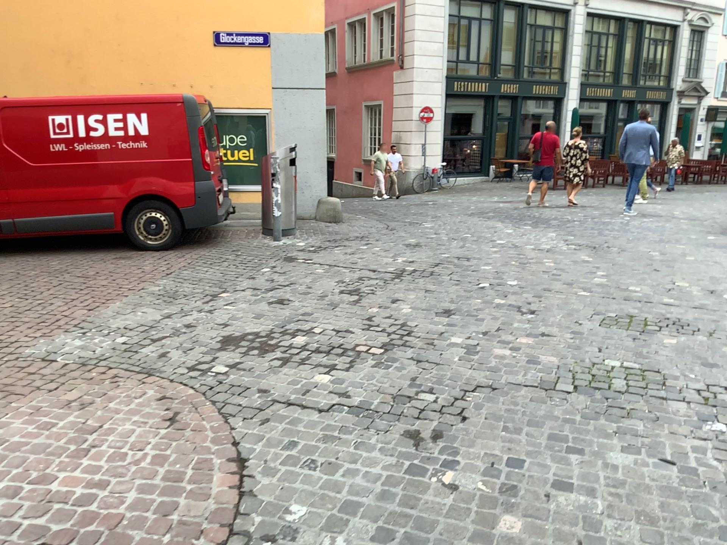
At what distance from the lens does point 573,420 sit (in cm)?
304

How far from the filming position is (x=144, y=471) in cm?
262

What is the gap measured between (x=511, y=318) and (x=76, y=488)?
3.25 meters

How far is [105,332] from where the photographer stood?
14.7ft

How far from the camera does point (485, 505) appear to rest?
7.77ft

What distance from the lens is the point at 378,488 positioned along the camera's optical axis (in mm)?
2488

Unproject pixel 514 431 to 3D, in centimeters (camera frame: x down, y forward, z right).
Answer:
(77, 294, 76)

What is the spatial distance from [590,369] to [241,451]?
7.11 feet

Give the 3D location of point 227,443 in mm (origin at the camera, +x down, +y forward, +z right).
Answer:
(810, 2867, -620)

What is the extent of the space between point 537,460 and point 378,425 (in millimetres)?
778

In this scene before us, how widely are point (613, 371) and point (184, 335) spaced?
115 inches

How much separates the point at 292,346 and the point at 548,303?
220 cm

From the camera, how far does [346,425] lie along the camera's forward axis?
9.91 ft

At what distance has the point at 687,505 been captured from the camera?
232cm

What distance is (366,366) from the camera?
380 centimetres

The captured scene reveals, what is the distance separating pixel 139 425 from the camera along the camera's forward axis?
302 cm

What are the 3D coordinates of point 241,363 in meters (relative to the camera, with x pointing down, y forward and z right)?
(0.58, 3.87, -0.75)

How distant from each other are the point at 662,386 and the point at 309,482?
213 cm
